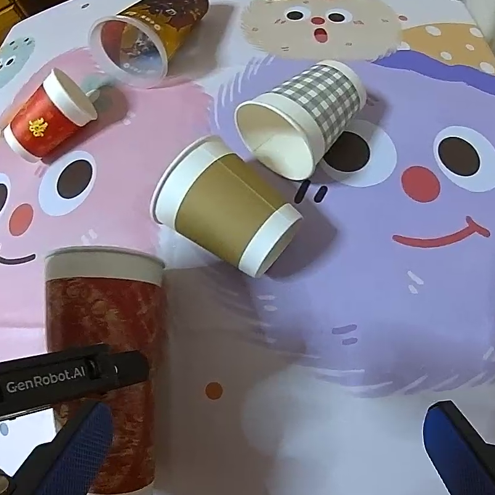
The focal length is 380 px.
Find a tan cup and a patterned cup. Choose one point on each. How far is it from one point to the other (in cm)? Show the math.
Tan cup: pixel (212, 198), depth ≈ 24.7 cm
Patterned cup: pixel (288, 126), depth ≈ 26.0 cm
Difference across the image ≈ 8.0 cm
Depth difference = 26.0 − 24.7 = 1.3 cm
Straight-line distance = √(difference across the image² + depth difference²) = √(8.0² + 1.3²) = 8.1 cm
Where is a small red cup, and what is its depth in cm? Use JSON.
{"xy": [58, 109], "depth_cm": 29.3}
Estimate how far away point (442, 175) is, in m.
0.304
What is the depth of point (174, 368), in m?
0.296
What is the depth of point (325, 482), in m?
0.272
